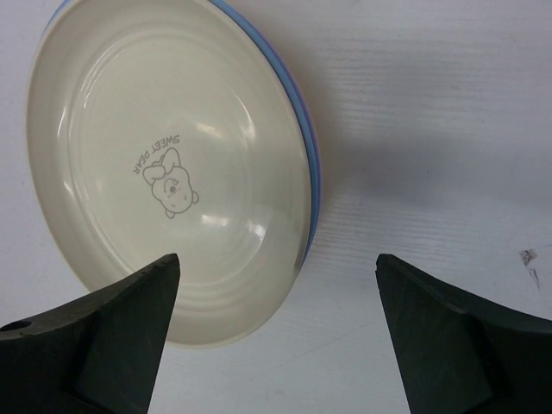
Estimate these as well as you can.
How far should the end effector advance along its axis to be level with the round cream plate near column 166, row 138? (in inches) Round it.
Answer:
The along-axis distance from the fingertips to the round cream plate near column 166, row 138 works out to 3 inches.
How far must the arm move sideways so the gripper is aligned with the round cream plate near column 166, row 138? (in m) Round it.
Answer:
Laterally, the round cream plate near column 166, row 138 lies away from the gripper tips by 0.06 metres to the left.
